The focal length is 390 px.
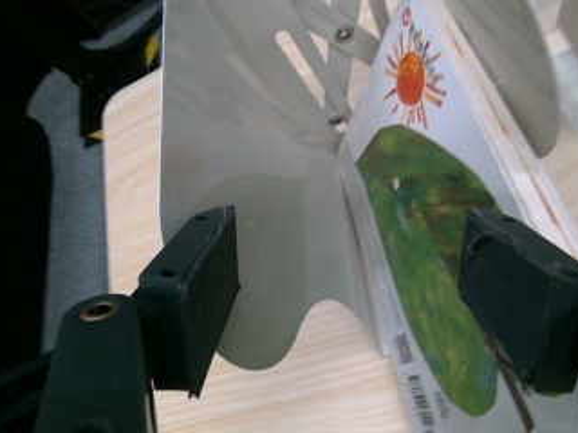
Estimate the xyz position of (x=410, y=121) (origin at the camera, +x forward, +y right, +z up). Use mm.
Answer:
(164, 52, 41)

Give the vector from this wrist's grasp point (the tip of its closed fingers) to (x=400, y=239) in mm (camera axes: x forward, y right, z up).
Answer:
(73, 35, -3)

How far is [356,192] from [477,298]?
0.15 metres

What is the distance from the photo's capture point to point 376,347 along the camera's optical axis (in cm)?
22.7

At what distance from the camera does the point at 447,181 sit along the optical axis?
0.14 m

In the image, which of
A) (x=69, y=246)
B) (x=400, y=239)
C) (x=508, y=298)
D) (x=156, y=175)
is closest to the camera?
(x=508, y=298)

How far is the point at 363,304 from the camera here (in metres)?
0.23

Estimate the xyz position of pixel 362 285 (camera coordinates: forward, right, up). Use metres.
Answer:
(0.231, 0.044, -0.041)

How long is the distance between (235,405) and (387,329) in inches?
4.54

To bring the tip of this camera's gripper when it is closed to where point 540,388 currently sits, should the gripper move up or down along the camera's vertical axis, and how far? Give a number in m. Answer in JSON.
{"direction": "down", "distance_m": 0.026}

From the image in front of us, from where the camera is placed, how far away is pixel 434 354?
166 mm

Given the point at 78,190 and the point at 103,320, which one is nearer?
the point at 103,320

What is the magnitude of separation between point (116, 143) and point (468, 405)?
0.35 meters

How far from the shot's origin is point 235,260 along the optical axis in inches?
4.20

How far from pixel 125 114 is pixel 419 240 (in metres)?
0.32

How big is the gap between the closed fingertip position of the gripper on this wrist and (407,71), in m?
0.09

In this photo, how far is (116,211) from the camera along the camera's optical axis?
349 millimetres

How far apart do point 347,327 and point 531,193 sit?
15.7 centimetres

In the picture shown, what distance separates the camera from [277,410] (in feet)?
0.80

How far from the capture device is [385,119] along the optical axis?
0.609 ft

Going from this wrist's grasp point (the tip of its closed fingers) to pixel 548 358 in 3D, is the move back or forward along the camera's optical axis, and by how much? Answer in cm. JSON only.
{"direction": "back", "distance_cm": 4.3}

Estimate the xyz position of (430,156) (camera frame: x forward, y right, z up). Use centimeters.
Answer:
(15.3, 5.7, 2.4)

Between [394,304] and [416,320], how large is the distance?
21 mm

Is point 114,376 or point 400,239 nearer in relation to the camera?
point 114,376

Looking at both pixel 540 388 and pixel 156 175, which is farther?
pixel 156 175

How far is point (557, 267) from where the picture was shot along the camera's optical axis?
0.226 feet

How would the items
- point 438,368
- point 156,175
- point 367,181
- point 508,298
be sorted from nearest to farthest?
point 508,298 → point 438,368 → point 367,181 → point 156,175
